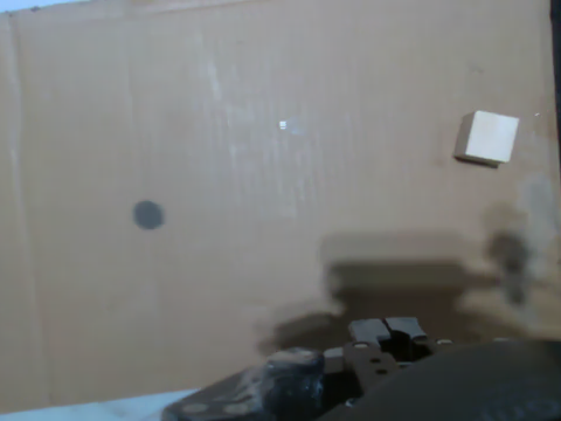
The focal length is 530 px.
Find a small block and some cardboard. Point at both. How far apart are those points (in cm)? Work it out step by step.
Small block: at (486, 138), depth ≈ 32.9 cm
Cardboard: at (263, 112), depth ≈ 34.7 cm
Offset across the image ≈ 14.1 cm
Depth offset = 34.7 − 32.9 = 1.8 cm
Total distance = √(offset across the image² + depth offset²) = √(14.1² + 1.8²) = 14.2 cm
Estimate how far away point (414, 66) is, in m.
0.349
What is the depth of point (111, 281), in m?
0.347
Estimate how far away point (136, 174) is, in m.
0.345
